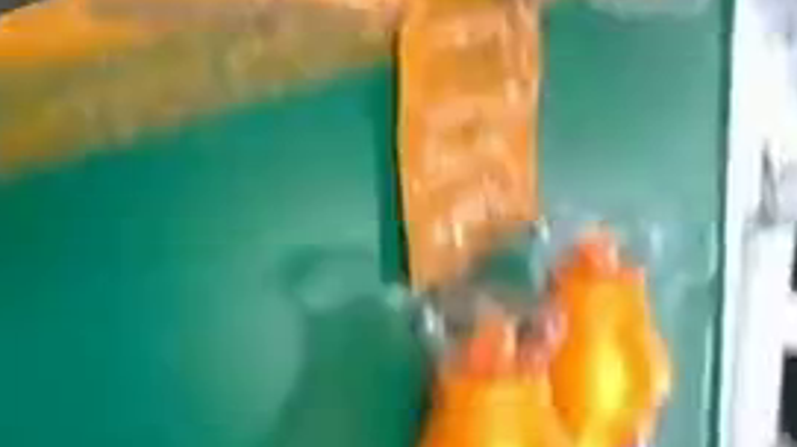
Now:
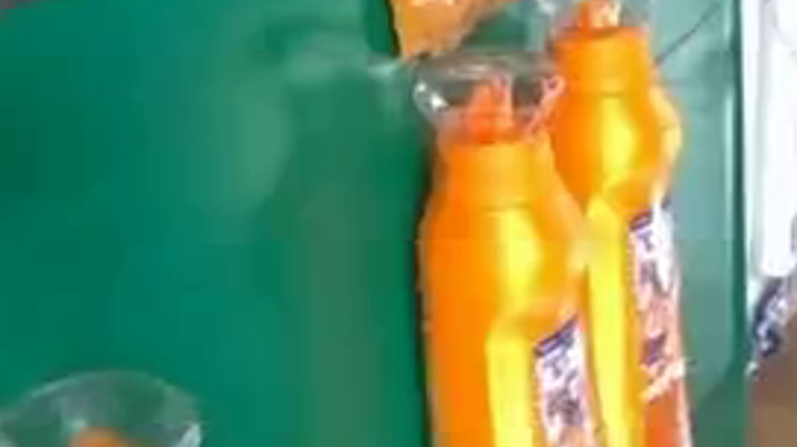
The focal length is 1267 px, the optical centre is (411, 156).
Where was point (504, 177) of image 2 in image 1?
[501, 411]
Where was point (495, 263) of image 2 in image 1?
out of view
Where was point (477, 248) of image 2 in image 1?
out of view
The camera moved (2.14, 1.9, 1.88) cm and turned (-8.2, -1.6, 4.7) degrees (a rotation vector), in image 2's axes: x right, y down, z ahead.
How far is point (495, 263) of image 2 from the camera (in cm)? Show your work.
In image 1: out of view, so can't triangulate
Depth: about 52.9 cm
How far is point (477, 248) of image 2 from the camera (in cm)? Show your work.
In image 1: out of view, so can't triangulate
Depth: about 52.9 cm
